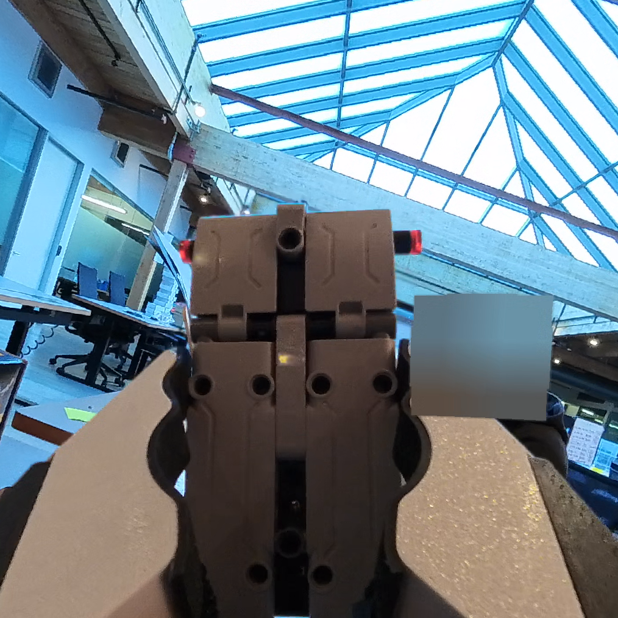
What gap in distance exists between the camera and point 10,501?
0.251ft

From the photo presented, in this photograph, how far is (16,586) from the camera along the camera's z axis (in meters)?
0.06

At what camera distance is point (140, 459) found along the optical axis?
0.09 m

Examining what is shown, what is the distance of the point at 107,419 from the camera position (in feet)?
0.32

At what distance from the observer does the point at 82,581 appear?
63mm

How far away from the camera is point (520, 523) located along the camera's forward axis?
7.3cm

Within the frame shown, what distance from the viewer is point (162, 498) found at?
0.253 ft

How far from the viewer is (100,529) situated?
7.2cm

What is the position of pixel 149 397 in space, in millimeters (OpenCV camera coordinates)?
(-36, 21, 106)

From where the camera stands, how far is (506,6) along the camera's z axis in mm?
5637
